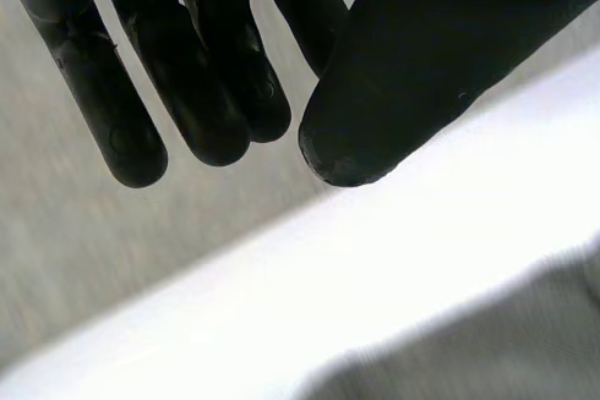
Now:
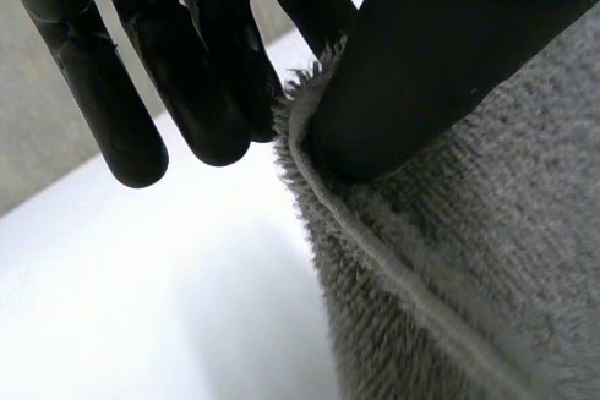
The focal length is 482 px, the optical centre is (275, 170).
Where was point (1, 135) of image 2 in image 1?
[59, 264]
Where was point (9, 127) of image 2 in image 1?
[66, 258]
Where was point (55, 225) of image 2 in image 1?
[88, 359]
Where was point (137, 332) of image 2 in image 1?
out of view
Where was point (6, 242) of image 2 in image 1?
[40, 372]
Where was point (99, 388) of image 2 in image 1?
out of view
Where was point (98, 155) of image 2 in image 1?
[143, 292]
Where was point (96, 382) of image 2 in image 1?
out of view
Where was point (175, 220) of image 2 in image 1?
[198, 366]
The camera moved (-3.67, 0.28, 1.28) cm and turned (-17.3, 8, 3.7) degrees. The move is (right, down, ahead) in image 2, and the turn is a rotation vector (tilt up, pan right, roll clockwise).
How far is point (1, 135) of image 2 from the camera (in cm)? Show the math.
Match in image 1: (59, 264)
Lens distortion: small
Corrected for the turn = (59, 264) rotated by (17.3, -8, -3.7) degrees = (-21, 135)
Disparity in x = -21 - 1 = -22 px
Pixels from centre = -21 - 275 = -296 px
Depth = (focal length * move right - pixels from centre * move ahead) / disparity = (482 * (-3.67) - (-296) * 1.28) / (-22) = (-1768.94 - (-378.88)) / (-22) = -1390.06 / (-22) = 63.2 cm
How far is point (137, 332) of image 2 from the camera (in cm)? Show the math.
Match in image 1: out of view, so can't triangulate
Estimated depth ~ 40.4 cm
